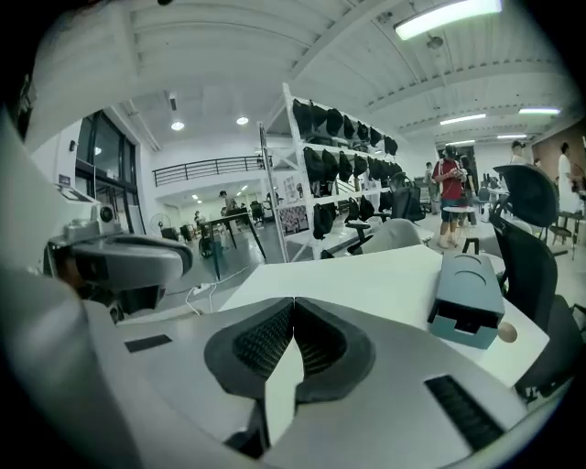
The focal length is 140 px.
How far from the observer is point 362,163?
4.010 feet

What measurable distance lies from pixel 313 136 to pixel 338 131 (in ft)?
0.82

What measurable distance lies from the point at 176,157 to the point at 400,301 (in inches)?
316.28

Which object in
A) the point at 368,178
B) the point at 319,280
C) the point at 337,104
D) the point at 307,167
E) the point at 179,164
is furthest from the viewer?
the point at 179,164

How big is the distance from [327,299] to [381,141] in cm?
240.6

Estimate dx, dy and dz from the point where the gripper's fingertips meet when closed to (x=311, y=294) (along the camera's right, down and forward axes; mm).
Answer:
(61, 147, 309)

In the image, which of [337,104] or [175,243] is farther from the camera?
[337,104]

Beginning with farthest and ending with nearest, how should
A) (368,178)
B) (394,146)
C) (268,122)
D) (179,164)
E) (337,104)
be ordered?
(179,164) > (337,104) > (394,146) > (368,178) > (268,122)

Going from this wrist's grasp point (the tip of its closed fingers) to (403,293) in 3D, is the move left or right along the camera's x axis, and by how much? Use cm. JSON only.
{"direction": "right", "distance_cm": 31.4}

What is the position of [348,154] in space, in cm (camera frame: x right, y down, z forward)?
(52.1, -74.8, 119.5)

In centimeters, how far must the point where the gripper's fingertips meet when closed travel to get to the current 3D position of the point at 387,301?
35.2

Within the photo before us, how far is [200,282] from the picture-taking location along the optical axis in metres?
1.58

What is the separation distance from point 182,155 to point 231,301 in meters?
7.56

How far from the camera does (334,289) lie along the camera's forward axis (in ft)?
1.38

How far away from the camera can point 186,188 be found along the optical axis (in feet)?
17.28

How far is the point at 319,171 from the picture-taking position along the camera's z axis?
93.3cm

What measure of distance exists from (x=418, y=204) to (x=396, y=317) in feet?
10.60

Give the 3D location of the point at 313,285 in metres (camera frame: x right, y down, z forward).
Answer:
(0.066, 0.187, 0.463)

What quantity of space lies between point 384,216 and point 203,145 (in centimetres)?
738.6

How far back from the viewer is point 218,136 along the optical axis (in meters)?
5.21

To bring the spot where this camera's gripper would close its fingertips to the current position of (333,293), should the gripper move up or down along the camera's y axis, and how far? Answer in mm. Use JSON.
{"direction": "down", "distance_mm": 138}

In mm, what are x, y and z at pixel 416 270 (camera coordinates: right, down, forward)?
(429, 138, 388)

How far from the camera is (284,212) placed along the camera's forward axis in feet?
10.57

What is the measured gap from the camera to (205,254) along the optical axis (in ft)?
8.45

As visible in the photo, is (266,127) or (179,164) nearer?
(266,127)

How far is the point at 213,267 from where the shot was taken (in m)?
2.02

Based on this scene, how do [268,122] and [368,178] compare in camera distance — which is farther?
[368,178]
